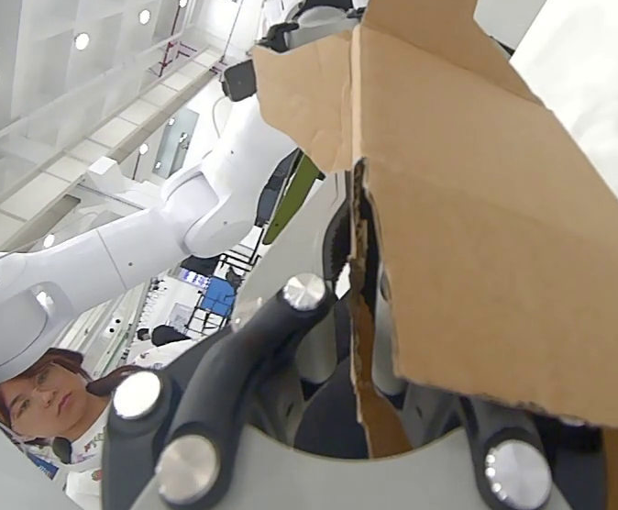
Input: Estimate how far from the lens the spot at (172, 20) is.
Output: roughly 6044 mm
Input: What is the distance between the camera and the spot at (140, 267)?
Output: roughly 582 mm
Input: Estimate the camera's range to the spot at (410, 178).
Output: roughly 81 mm
